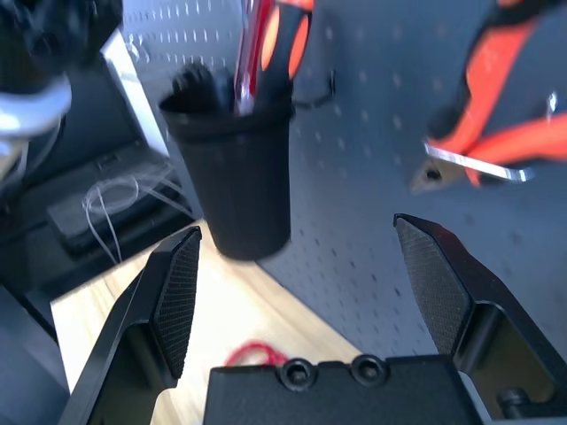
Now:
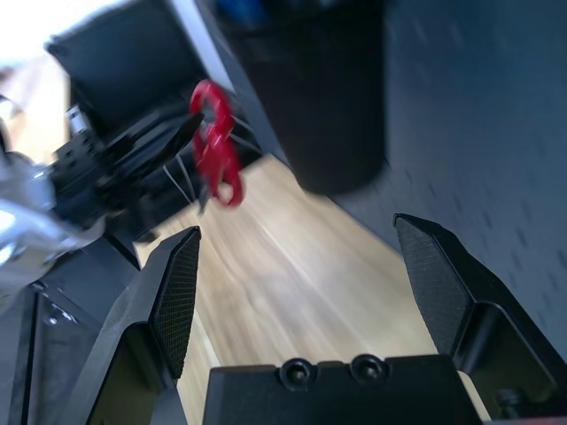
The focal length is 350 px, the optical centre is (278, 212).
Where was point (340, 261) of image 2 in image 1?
[261, 319]
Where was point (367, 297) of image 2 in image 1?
[284, 352]
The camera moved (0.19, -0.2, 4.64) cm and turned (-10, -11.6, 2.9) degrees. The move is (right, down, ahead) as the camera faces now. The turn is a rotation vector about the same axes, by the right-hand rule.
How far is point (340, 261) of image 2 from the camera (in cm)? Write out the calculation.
In image 1: (261, 319)
Lens distortion: small
Corrected for the turn = (261, 319) rotated by (10, 11.6, -2.9) degrees = (336, 255)
Disparity in y = 255 - 261 = -6 px, too small to triangulate
Depth ≈ 42.9 cm
